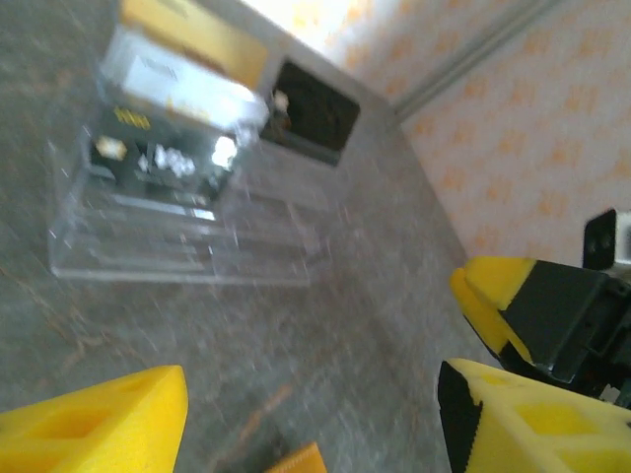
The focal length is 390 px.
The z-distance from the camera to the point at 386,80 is 31.3 inches.
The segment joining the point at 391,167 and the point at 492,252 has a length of 10.6 inches.
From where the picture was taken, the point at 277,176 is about 11.2 inches away.
